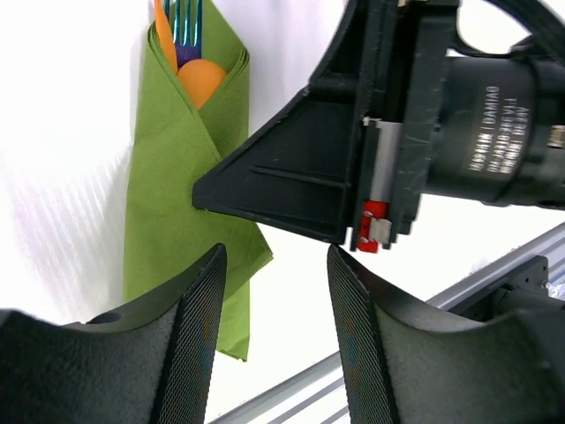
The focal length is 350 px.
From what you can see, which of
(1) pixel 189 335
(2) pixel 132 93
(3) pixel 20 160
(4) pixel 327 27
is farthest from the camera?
(4) pixel 327 27

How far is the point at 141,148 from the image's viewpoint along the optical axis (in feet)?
0.600

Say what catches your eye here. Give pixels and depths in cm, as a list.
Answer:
- utensils (181, 35): 19.6 cm

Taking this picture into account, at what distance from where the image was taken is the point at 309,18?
234 mm

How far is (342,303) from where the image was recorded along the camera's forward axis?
122mm

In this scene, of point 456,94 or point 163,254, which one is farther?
point 163,254

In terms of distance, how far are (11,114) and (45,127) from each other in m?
0.014

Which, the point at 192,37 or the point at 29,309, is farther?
the point at 192,37

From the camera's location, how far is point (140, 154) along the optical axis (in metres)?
0.182

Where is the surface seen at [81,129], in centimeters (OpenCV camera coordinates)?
(-10.5, -4.4, 17.8)

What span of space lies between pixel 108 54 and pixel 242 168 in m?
0.099

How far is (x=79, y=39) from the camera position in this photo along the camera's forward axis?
173 millimetres

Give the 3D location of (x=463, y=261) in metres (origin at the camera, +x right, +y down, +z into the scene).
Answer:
(0.186, 0.048, 0.355)

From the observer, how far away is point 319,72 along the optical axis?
13.2cm

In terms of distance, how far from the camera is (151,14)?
0.187 metres

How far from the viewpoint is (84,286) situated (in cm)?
18.8

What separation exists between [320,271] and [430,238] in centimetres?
12.6

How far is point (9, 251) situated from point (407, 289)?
0.295 metres
